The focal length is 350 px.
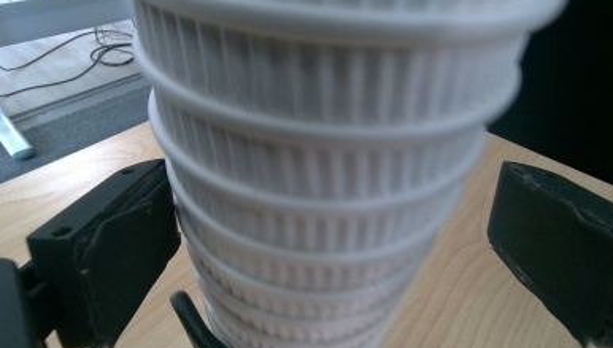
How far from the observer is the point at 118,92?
1.629 meters

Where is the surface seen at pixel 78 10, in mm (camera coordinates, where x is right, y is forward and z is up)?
(-966, 1475, 693)

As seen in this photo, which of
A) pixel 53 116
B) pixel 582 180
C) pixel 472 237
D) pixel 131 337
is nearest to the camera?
pixel 131 337

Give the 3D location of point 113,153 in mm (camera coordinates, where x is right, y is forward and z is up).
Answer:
(-210, 376, 22)

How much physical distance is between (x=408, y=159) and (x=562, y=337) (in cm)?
29.1

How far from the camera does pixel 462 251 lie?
1.013ft

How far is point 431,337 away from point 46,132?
160.6cm

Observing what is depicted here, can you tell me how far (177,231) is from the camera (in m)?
0.091

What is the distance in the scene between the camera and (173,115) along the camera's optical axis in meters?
0.064

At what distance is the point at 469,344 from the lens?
247 mm

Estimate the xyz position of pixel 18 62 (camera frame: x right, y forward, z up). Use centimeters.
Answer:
(-143.1, 172.9, 55.2)

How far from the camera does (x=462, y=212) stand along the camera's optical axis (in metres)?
0.346

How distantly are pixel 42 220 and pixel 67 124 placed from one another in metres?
1.365

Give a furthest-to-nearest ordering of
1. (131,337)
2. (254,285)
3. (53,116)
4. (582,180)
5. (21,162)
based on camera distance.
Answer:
(53,116) → (21,162) → (582,180) → (131,337) → (254,285)

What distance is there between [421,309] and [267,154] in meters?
0.251

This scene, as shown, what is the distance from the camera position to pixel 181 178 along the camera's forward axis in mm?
76

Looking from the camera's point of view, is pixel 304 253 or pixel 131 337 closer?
pixel 304 253

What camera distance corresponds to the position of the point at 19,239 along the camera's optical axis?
287mm

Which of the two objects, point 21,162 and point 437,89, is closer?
point 437,89

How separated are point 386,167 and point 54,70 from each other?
6.985 feet

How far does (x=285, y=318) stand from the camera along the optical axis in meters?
0.086

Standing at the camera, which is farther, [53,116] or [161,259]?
[53,116]

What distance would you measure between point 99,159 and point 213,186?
0.360 m
